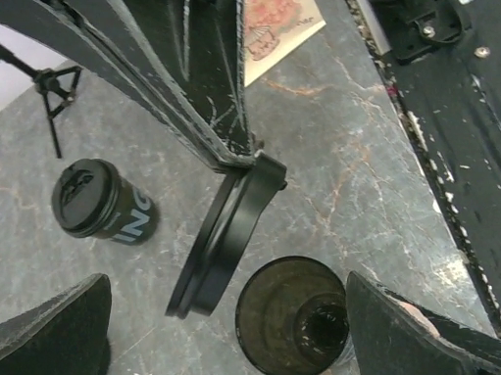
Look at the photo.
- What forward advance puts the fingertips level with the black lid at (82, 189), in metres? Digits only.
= 0.241
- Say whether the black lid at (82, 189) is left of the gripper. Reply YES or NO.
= YES.
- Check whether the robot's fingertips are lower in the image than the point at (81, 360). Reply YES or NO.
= NO.
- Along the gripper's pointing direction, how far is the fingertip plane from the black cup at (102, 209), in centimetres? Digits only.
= 21.4
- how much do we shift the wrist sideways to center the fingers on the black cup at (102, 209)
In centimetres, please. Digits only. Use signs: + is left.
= 13.0
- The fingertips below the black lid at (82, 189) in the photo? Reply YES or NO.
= YES.
